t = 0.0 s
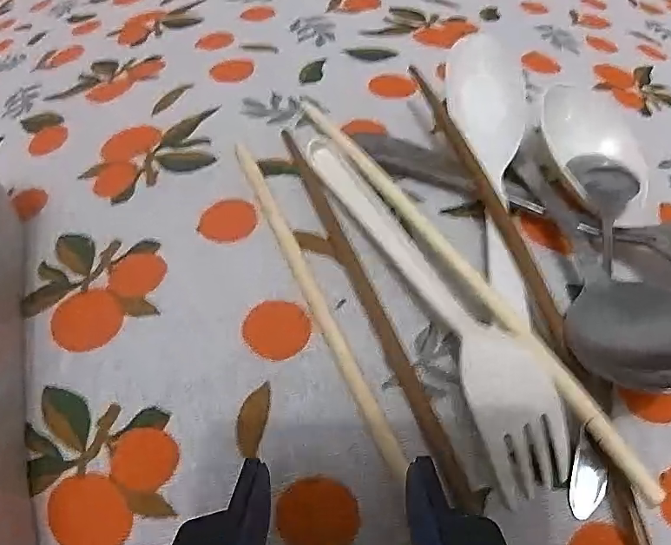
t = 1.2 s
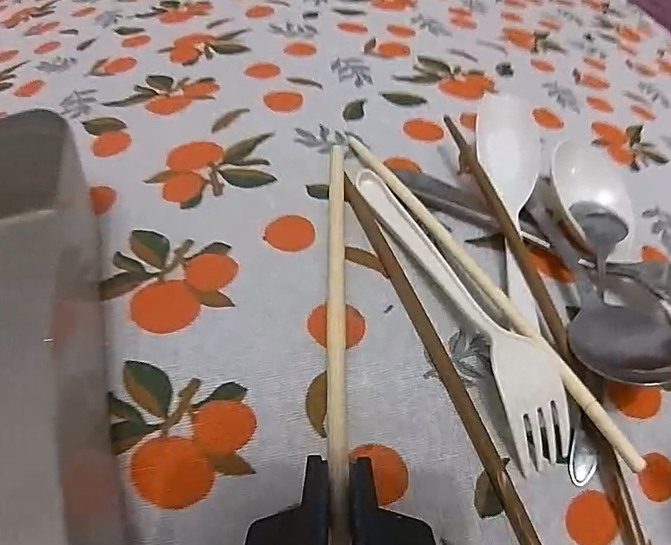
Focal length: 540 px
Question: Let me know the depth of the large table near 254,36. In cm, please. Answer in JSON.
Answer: {"value_cm": 34.1}

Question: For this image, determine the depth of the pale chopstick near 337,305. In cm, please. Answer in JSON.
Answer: {"value_cm": 18.6}

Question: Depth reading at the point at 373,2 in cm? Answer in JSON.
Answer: {"value_cm": 39.7}

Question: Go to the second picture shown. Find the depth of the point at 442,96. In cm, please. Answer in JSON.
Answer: {"value_cm": 30.2}

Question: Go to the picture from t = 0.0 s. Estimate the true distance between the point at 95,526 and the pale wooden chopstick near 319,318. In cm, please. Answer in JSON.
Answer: {"value_cm": 8.9}

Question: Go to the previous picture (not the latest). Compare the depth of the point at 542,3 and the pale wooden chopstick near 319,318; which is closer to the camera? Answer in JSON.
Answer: {"value": "pale wooden chopstick near 319,318"}

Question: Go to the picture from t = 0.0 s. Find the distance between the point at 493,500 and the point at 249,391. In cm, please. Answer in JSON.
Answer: {"value_cm": 7.3}

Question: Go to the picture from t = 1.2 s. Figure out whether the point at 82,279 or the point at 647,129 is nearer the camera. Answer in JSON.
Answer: {"value": "point at 82,279"}

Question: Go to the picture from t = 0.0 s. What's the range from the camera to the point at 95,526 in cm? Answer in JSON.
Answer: {"value_cm": 12.1}

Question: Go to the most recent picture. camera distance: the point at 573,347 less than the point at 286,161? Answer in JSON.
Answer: {"value": true}

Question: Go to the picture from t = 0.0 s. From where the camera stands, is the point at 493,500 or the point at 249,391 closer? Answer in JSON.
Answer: {"value": "point at 493,500"}

